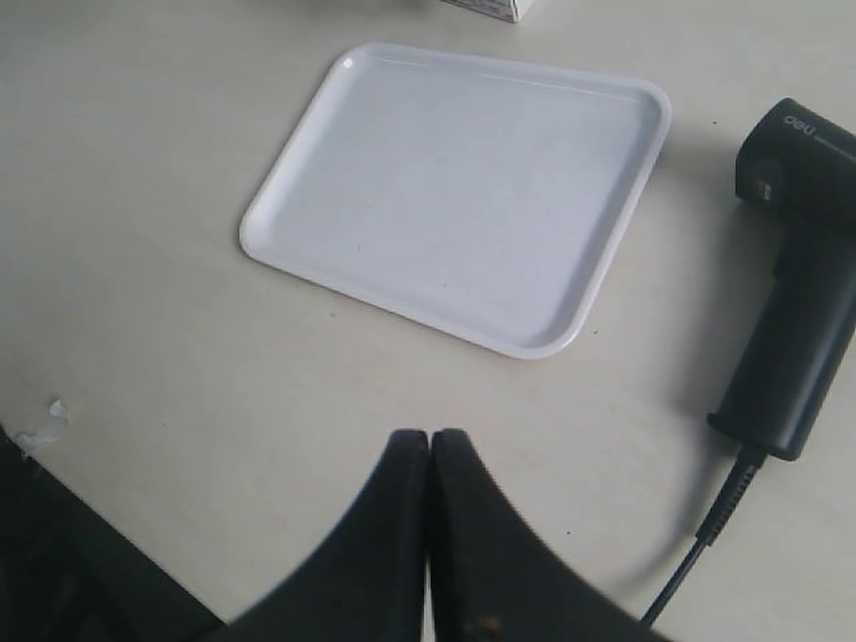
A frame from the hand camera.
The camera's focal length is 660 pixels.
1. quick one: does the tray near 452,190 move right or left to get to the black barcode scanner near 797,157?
right
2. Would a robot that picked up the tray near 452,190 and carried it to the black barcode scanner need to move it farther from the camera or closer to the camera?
closer
